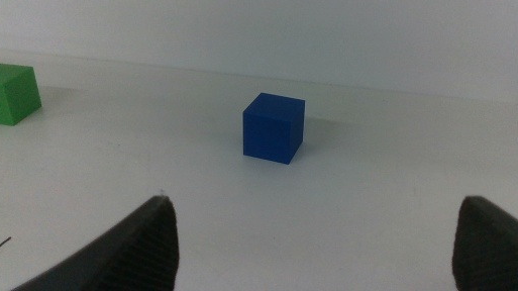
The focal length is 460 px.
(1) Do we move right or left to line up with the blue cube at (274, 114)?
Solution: left
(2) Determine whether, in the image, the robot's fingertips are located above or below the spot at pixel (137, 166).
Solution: below
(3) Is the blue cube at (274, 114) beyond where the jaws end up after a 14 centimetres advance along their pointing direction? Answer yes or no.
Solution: yes
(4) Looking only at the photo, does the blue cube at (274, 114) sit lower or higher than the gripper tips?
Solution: higher
